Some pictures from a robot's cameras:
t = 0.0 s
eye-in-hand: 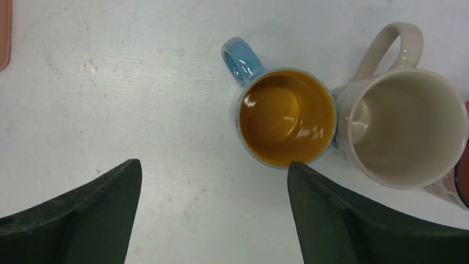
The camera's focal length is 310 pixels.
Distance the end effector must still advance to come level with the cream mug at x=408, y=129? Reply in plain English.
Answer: The cream mug at x=408, y=129 lies ahead of the gripper tips, along the gripper axis, by 10.2 cm.
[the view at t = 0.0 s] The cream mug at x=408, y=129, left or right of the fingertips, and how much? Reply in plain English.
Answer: The side-to-side move that centers the gripper on the cream mug at x=408, y=129 is 18.1 cm right.
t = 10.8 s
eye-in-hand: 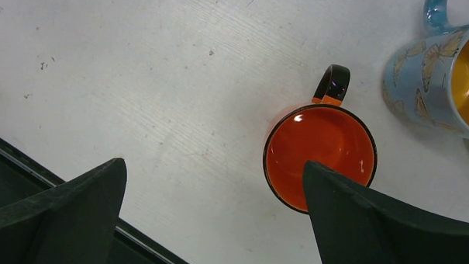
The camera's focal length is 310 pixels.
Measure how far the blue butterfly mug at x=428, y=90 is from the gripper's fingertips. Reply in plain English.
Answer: The Euclidean distance from the gripper fingertips to the blue butterfly mug at x=428, y=90 is 17.1 cm.
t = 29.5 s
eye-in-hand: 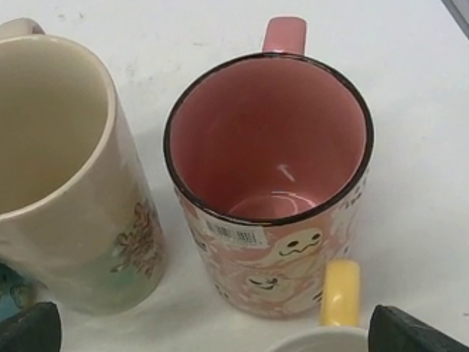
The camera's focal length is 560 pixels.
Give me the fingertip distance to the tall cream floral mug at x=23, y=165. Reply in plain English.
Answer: The gap between the jaw tips and the tall cream floral mug at x=23, y=165 is about 18.4 cm.
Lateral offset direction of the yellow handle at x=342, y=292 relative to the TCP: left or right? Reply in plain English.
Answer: Relative to my fingers, the yellow handle at x=342, y=292 is on my right.
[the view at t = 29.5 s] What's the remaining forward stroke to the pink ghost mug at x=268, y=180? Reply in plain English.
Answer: Along where the gripper points, the separation between its tips and the pink ghost mug at x=268, y=180 is 15.7 cm.
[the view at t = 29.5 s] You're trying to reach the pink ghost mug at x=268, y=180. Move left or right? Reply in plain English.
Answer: Relative to the end effector, the pink ghost mug at x=268, y=180 falls on the right.
